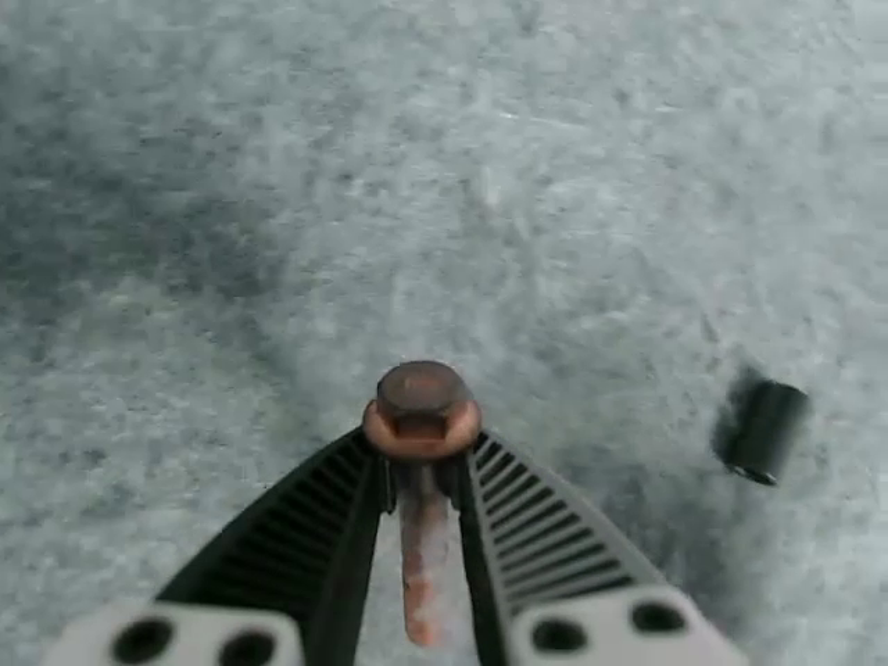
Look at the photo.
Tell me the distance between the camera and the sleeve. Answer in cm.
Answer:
22 centimetres
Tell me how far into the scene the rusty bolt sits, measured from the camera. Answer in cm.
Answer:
11 centimetres
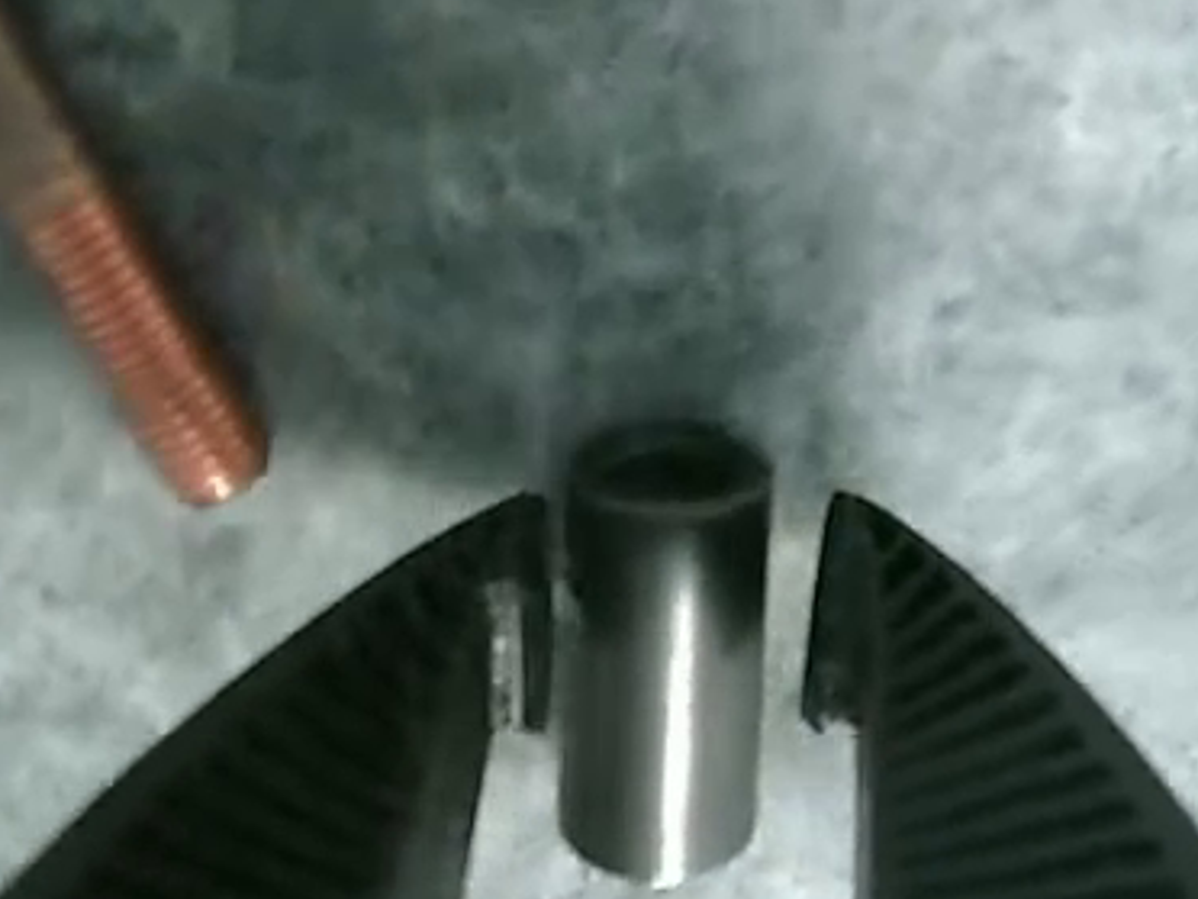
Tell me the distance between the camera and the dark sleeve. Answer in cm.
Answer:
11 centimetres
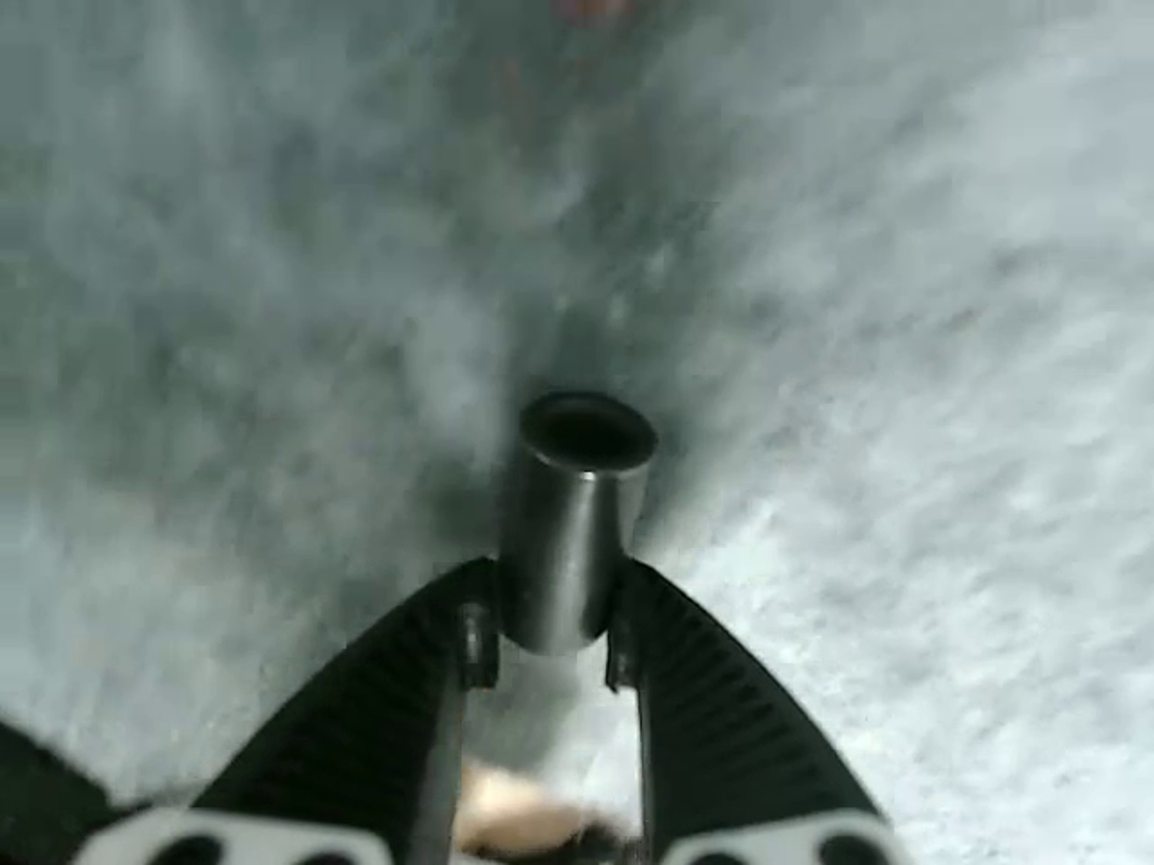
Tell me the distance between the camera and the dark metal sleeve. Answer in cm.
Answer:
10 centimetres
